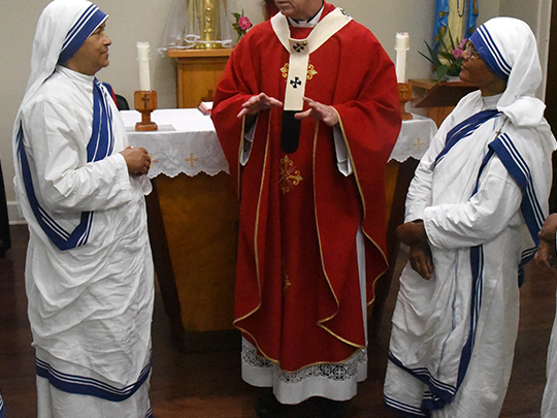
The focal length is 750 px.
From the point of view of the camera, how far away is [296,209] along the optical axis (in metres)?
2.78

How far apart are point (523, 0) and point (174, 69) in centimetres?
265

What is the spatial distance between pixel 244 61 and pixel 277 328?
102cm

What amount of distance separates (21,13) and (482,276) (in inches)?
161

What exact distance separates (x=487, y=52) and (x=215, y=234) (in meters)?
1.54

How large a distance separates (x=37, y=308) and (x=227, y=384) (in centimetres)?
109

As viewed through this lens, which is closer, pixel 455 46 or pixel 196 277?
pixel 196 277

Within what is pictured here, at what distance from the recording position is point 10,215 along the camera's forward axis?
5.72 meters

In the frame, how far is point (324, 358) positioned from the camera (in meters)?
2.91

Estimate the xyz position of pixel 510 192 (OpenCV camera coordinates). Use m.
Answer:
(0.71, -0.05, 2.32)

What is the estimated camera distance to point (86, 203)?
233 cm

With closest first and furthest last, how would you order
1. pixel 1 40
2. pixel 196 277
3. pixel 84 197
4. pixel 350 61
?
pixel 84 197 < pixel 350 61 < pixel 196 277 < pixel 1 40

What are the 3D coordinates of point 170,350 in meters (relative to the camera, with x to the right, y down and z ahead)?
(-0.52, 0.68, 3.65)

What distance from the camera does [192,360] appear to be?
139 inches

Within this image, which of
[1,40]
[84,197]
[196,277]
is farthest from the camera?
[1,40]

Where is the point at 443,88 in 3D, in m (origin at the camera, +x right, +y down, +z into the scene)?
(1.05, -0.77, 4.79)

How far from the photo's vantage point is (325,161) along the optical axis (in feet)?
8.97

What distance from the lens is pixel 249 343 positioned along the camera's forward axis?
9.97 ft

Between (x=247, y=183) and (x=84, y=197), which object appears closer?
(x=84, y=197)

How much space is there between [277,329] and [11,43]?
11.4 feet

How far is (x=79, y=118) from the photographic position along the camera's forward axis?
233 centimetres

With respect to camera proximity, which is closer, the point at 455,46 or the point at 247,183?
the point at 247,183

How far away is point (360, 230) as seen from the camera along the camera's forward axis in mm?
2857
